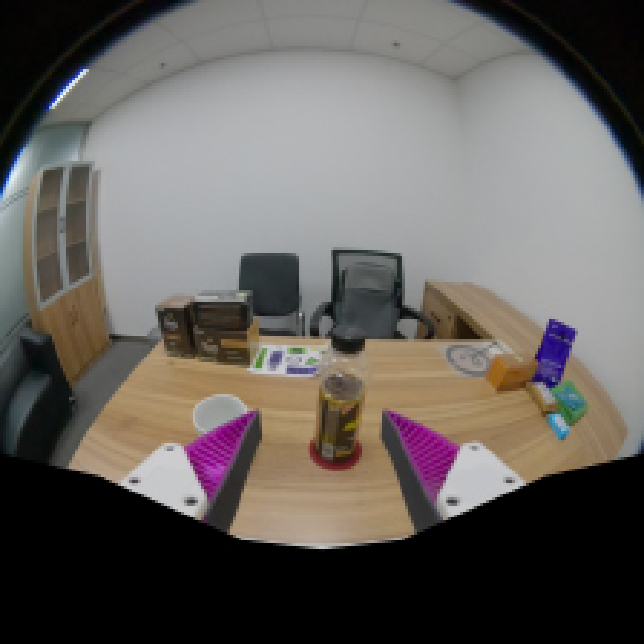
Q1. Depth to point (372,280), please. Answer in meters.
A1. Roughly 1.3 m.

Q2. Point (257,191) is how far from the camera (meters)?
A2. Roughly 1.5 m.

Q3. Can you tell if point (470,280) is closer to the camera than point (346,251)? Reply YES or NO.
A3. NO.

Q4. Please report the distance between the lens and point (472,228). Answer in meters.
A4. Roughly 1.5 m.

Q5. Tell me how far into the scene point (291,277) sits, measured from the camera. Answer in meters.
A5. Roughly 1.5 m.

